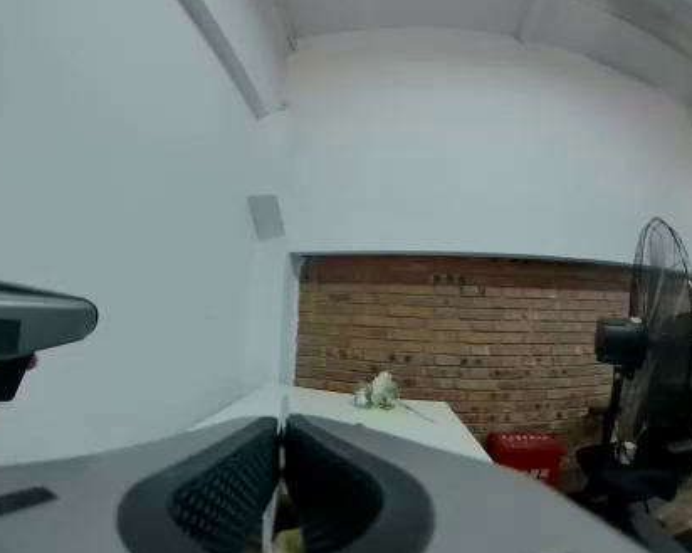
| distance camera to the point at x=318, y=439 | 0.078 m |
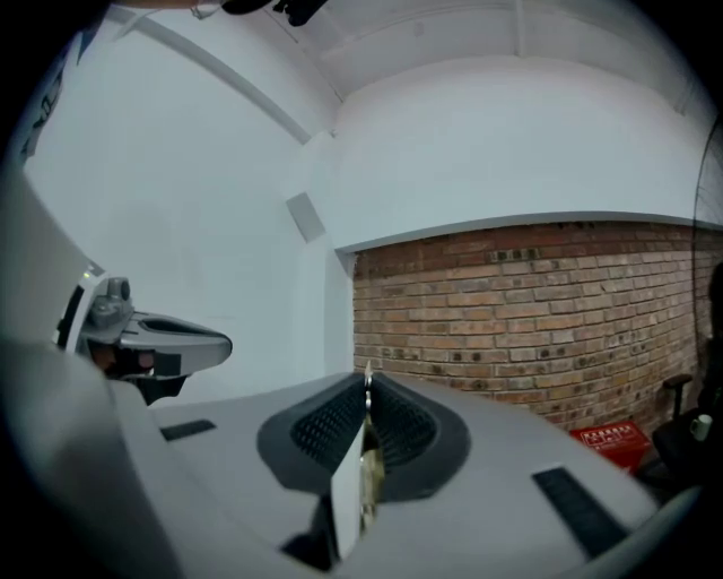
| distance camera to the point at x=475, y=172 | 0.552 m |
